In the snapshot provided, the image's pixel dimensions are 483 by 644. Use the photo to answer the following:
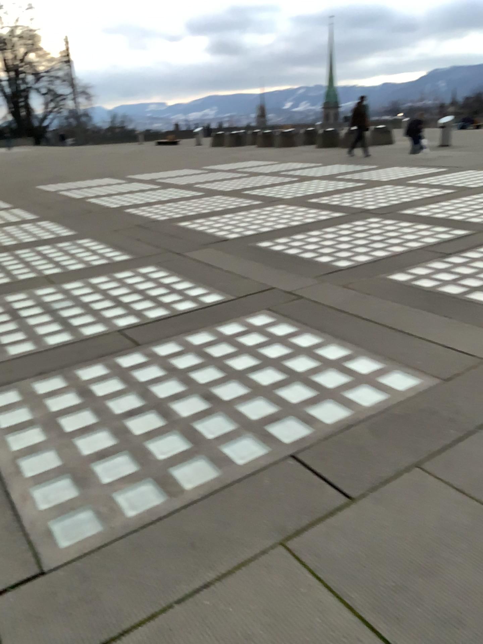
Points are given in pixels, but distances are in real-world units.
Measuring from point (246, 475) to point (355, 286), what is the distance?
9.30 ft

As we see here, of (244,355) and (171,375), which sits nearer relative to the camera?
(171,375)

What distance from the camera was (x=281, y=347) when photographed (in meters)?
3.62

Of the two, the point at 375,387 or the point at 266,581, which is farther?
the point at 375,387

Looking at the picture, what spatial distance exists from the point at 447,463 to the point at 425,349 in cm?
123

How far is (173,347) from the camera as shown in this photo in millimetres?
3719

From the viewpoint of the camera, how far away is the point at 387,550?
1.88 meters

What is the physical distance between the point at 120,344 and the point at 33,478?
59.5 inches

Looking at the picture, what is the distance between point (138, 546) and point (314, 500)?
70 cm

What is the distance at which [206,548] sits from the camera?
6.36ft

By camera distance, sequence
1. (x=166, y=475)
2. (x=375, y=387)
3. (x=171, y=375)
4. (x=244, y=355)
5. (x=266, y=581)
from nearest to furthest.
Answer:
1. (x=266, y=581)
2. (x=166, y=475)
3. (x=375, y=387)
4. (x=171, y=375)
5. (x=244, y=355)

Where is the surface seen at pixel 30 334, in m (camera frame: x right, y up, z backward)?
(-1.61, -0.15, -4.12)

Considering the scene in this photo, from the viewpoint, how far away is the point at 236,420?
2.79 m

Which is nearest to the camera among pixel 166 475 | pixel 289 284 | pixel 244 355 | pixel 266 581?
pixel 266 581

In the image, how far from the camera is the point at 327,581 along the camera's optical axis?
69.6 inches

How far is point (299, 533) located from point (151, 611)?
0.59m

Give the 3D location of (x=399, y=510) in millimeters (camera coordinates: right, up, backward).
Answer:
(612, -751, -2061)

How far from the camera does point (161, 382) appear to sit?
3.22m

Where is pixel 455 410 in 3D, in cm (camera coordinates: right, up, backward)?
(109, -48, -271)

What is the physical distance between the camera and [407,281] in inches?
192

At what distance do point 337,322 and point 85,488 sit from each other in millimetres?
2290

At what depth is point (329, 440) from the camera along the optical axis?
8.39 feet

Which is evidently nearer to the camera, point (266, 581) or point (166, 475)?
point (266, 581)
